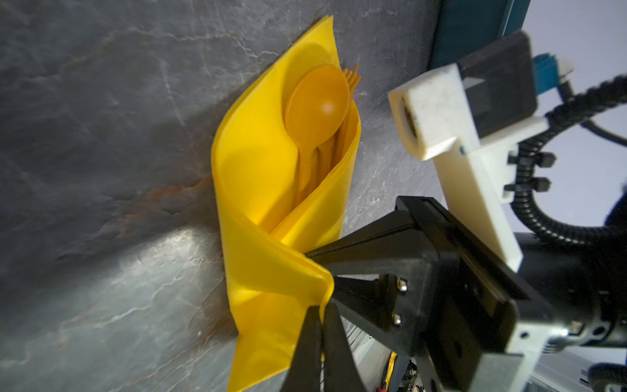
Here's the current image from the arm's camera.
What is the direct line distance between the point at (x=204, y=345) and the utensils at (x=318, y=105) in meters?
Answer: 0.148 metres
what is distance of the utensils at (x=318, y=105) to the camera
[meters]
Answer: 0.125 metres
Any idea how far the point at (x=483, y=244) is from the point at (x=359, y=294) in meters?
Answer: 0.073 metres
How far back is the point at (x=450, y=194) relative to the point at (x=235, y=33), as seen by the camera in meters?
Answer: 0.029 metres
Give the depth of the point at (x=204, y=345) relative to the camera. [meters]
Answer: 0.131 metres
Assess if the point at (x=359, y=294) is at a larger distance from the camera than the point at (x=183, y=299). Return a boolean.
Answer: true
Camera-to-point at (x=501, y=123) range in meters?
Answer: 0.087 metres
